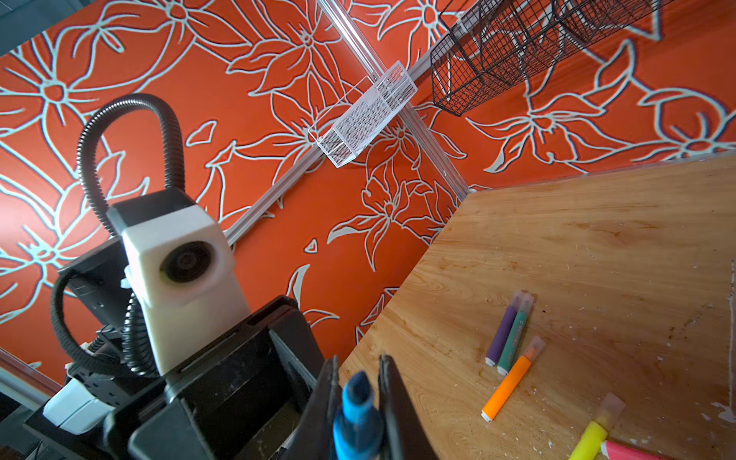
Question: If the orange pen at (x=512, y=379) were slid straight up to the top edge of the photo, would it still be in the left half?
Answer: no

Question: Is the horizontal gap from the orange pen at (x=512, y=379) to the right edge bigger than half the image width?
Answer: no

